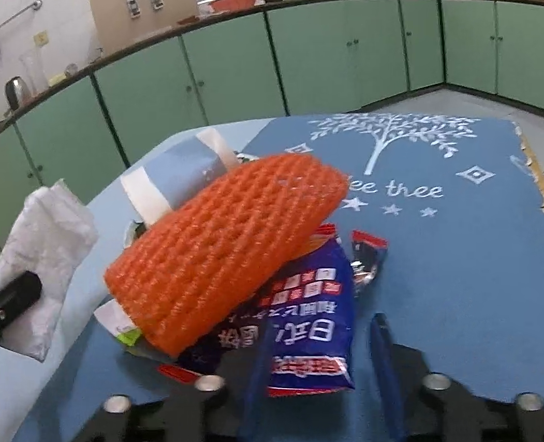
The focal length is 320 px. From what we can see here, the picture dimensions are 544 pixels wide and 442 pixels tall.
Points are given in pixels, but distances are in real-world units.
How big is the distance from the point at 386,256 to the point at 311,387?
0.114 m

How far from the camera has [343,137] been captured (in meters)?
0.345

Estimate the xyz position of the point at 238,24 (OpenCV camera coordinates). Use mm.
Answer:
(-201, -962, 1344)

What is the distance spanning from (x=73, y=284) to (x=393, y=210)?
0.976ft

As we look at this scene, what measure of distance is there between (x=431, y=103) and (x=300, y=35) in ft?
3.273

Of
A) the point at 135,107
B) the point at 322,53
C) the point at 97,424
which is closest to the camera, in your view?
the point at 97,424

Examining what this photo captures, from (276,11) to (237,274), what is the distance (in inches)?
65.43

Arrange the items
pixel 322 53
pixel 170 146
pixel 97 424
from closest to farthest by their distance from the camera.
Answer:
pixel 97 424, pixel 170 146, pixel 322 53

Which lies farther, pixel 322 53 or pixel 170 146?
pixel 322 53

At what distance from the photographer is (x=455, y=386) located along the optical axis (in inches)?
2.40

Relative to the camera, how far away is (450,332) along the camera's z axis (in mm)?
134

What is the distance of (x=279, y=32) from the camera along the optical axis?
4.720 feet

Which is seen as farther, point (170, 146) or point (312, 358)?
point (170, 146)

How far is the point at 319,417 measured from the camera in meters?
0.121

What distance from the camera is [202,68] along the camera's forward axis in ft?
4.543

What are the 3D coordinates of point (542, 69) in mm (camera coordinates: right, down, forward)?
(1582, -989, 1240)

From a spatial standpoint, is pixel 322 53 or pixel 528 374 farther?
pixel 322 53

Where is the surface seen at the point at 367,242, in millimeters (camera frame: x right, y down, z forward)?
(58, 13, 188)

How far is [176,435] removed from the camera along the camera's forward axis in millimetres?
55

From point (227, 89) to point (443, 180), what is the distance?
1.450 m

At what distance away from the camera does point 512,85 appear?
1510 millimetres

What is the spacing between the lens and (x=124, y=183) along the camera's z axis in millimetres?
193

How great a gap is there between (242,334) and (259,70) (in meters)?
1.606
